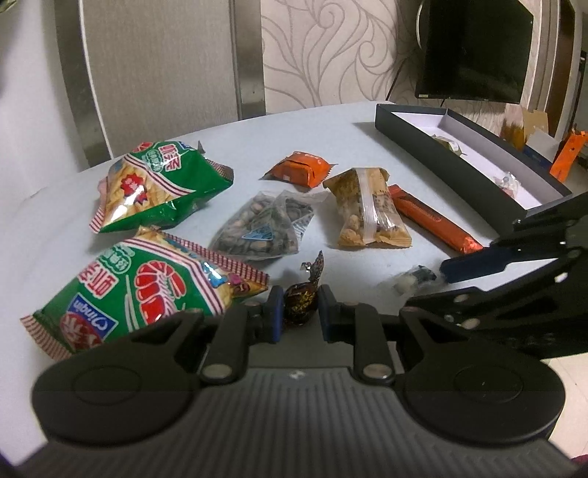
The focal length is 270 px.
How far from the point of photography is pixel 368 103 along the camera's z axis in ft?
1.83

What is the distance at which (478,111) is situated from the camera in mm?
973

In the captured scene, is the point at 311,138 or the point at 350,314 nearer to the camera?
the point at 350,314

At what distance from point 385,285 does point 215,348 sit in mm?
148

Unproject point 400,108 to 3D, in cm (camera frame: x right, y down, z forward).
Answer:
(18.0, -20.7, 42.1)

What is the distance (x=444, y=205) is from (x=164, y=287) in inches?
10.72

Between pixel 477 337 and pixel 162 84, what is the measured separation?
0.55m

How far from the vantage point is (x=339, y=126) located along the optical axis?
1.420 ft

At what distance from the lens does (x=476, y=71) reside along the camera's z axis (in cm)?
70.7

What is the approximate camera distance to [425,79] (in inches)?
25.25

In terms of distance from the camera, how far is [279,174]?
0.956 ft

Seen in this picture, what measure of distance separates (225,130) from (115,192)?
27.2 cm

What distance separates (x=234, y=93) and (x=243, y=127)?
0.12m

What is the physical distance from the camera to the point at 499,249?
0.14 metres

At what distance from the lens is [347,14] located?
518 millimetres

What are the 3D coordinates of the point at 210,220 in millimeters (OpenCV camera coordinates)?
(-82, -6, 247)

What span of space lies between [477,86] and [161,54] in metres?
1.02

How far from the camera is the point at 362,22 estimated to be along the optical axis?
545 millimetres

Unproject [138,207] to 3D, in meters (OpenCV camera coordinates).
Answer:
(-0.132, -0.016, 0.198)

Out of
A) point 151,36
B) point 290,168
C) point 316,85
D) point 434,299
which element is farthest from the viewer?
point 316,85

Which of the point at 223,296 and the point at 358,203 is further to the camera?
the point at 358,203

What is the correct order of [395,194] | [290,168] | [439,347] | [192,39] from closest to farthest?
[439,347] < [395,194] < [290,168] < [192,39]

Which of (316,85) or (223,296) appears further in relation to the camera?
(316,85)
